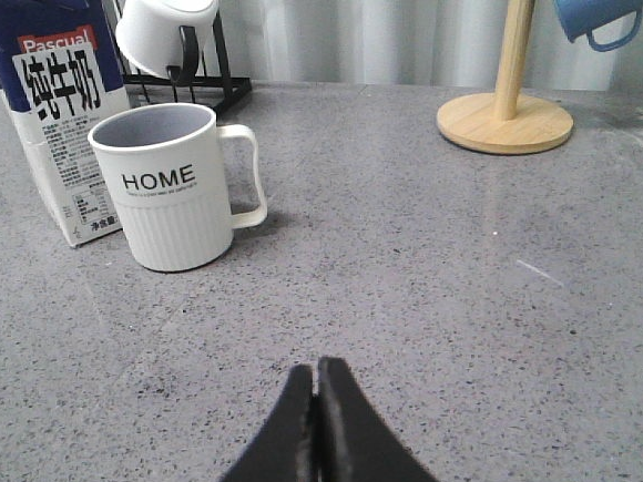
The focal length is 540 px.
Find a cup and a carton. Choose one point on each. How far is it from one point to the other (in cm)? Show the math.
Cup: at (174, 188), depth ≈ 33.5 cm
Carton: at (59, 123), depth ≈ 36.3 cm
Gap across the image ≈ 9.5 cm
Depth gap = 36.3 - 33.5 = 2.8 cm
Total distance = √(gap across the image² + depth gap²) = √(9.5² + 2.8²) = 9.9 cm
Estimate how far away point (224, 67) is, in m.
0.64
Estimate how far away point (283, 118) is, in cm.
61.0
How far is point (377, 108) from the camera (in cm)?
61.0
